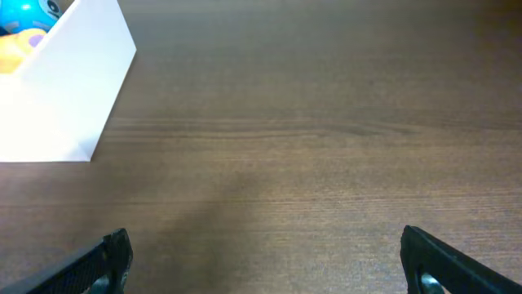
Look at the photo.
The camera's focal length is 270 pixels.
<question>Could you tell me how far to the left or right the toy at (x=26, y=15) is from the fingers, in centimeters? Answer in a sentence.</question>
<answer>The off-center distance of the toy at (x=26, y=15) from the gripper centerline is 24.5 centimeters to the left.</answer>
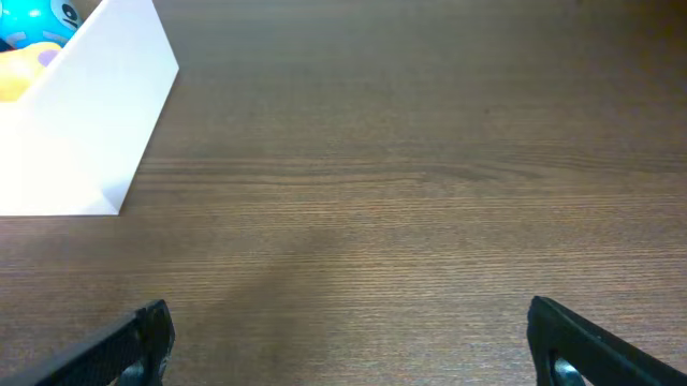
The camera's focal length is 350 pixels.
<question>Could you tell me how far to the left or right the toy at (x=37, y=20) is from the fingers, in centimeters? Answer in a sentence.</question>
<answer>The off-center distance of the toy at (x=37, y=20) from the gripper centerline is 24.5 centimeters to the left.</answer>
